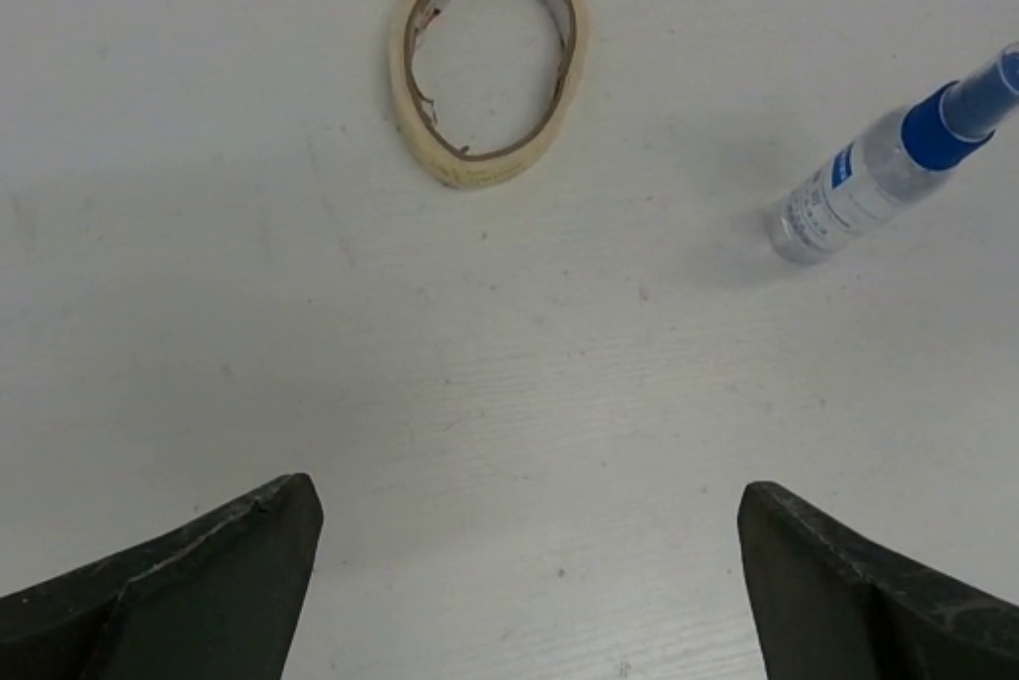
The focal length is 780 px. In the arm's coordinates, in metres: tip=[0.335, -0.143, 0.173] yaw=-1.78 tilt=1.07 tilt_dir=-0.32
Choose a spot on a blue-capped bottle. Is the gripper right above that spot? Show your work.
Blue-capped bottle: pixel (903, 150)
Going straight down, the gripper lands at: (466, 519)
Error right in the image: about 0.130 m
Error up in the image: about 0.115 m
Image right, in the arm's axes = (cos(yaw), sin(yaw)) = (cos(-1.78), sin(-1.78)) = (-0.208, -0.978)
Image up, in the arm's axes = (-sin(yaw), cos(yaw)) = (0.978, -0.208)
Move = error right * image right + error up * image up = 0.130 * (-0.208, -0.978) + 0.115 * (0.978, -0.208) = (0.085, -0.151) m
Goal = tip + move = (0.335, -0.143) + (0.085, -0.151) = (0.420, -0.294) m
Distance to move = sqrt(0.085^2 + (-0.151)^2) = 0.173 m
Lined up (within 0.02 m)? 0.173 >= 0.02, so no
